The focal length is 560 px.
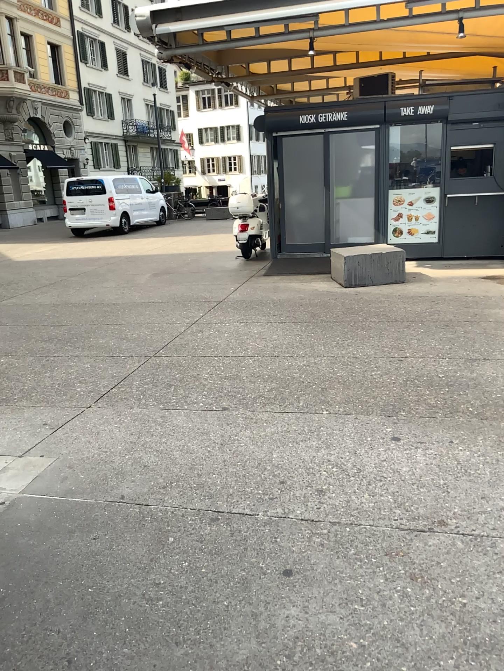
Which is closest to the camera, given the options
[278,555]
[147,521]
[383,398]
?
[278,555]

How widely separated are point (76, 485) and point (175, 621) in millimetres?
1094

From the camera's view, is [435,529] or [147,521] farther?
[147,521]

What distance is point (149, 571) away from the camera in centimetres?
212

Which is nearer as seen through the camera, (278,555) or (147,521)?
(278,555)

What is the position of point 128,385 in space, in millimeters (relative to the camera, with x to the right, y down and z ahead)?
(-903, 423, 4129)

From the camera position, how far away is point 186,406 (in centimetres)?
368

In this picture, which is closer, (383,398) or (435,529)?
(435,529)

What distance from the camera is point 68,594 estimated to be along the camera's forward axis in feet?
6.64

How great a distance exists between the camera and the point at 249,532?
232 cm

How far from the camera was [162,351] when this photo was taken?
4863mm

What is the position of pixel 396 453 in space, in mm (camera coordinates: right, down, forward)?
(748, 646, 2875)

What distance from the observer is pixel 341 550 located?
2.18 meters

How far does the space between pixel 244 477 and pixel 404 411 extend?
1.16 m

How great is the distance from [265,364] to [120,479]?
1.82 m

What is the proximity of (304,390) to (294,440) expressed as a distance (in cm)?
74

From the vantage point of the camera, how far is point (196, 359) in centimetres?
460

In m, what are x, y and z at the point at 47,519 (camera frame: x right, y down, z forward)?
(-0.91, 0.85, 2.49)

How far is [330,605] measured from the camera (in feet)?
6.25

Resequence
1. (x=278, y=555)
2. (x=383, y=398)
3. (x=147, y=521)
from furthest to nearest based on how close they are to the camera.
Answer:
1. (x=383, y=398)
2. (x=147, y=521)
3. (x=278, y=555)

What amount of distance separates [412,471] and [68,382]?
8.89 feet

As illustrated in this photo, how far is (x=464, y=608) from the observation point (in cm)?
186

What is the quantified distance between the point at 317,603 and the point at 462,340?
10.4ft
